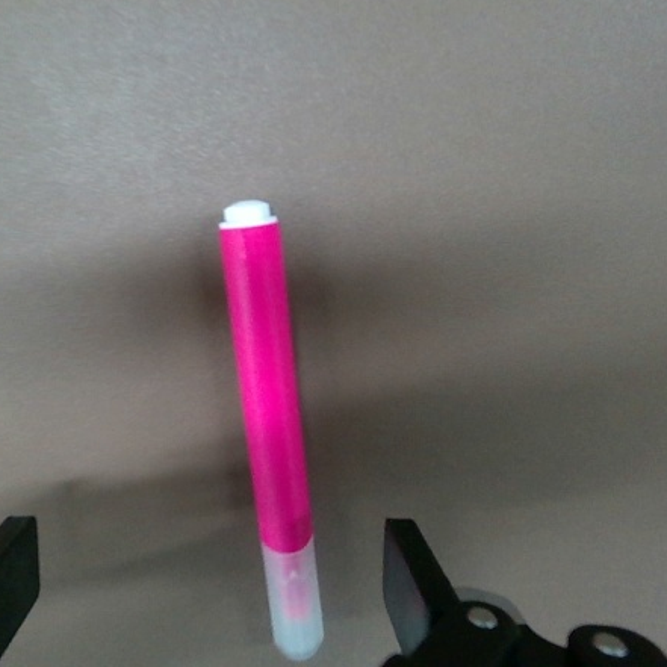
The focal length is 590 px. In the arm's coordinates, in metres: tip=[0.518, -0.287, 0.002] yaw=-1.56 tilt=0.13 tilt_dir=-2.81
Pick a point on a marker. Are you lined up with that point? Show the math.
Marker: pixel (253, 259)
Where the gripper would land: (213, 516)
Offset right in the picture ≈ 0.013 m
Offset up in the picture ≈ 0.077 m
Picture right, in the arm's axes = (cos(yaw), sin(yaw)) = (cos(-1.56), sin(-1.56)) = (0.011, -1.000)
Picture up, in the arm's axes = (-sin(yaw), cos(yaw)) = (1.000, 0.011)
Move = offset right · picture right + offset up · picture up = 0.013 · (0.011, -1.000) + 0.077 · (1.000, 0.011) = (0.077, -0.012) m
Target = tip + move = (0.518, -0.287) + (0.077, -0.012) = (0.595, -0.299) m
Length of the move = √(0.077² + (-0.012)²) = 0.078 m
Lined up (within 0.02 m)? 0.078 ≥ 0.02, so no
